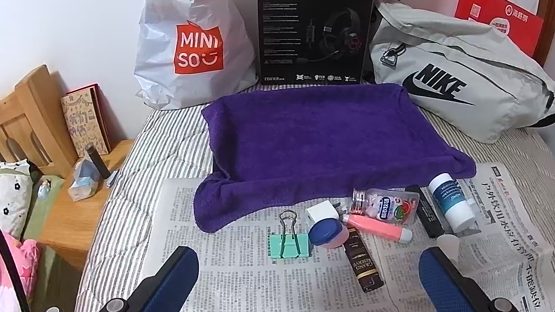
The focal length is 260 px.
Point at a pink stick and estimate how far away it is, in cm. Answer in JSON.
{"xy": [378, 226], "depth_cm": 29.3}
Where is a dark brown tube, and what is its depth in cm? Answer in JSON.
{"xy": [363, 264], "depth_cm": 26.1}
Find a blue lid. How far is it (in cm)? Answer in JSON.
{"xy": [327, 233], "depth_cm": 26.2}
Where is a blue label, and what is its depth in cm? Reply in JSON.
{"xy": [451, 204], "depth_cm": 29.6}
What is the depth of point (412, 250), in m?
0.285
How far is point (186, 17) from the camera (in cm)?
31.6
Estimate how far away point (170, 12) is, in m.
0.315
